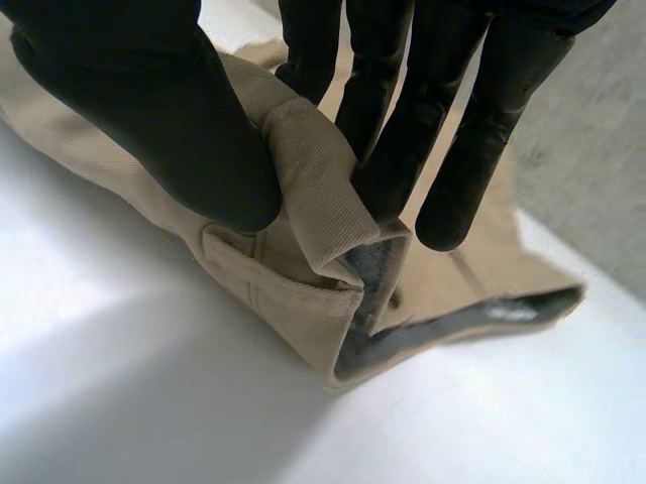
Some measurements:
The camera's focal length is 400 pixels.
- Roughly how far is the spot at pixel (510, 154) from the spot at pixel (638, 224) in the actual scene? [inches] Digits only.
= 7.6
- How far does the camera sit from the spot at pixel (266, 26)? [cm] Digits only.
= 71.2
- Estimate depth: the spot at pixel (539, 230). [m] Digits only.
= 0.588
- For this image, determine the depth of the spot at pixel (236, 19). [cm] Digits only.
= 66.6
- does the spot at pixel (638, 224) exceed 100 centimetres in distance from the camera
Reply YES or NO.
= NO
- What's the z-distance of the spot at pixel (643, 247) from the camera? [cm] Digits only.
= 54.1
